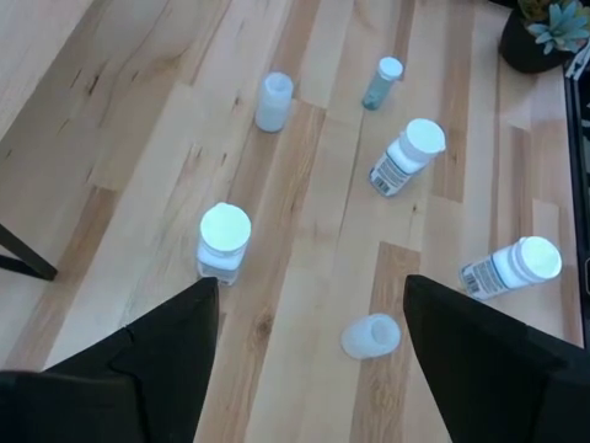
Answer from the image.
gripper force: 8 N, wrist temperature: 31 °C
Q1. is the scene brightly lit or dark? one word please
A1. bright

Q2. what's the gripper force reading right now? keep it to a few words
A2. 8 newtons

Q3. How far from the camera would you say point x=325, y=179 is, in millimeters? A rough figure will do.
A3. 438 millimeters

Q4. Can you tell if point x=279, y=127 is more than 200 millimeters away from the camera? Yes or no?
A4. yes

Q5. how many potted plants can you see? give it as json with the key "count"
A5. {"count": 1}

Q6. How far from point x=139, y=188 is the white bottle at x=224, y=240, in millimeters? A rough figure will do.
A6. 145 millimeters

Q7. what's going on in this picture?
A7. a dark gripper is held over a light wooden surface with several small bottles and containers scattered on it, and a potted succulent in the corner.

